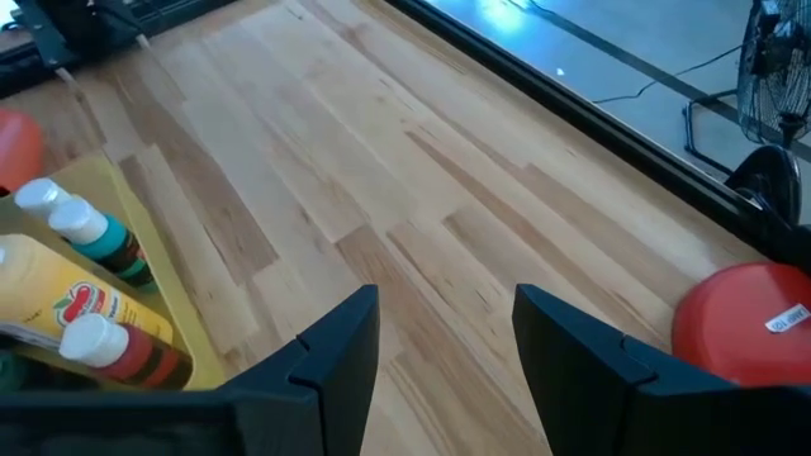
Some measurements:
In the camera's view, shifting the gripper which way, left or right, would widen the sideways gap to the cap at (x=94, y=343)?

Right

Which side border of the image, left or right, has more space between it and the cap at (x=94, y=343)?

Right

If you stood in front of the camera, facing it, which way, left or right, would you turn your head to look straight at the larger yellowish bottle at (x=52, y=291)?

Right

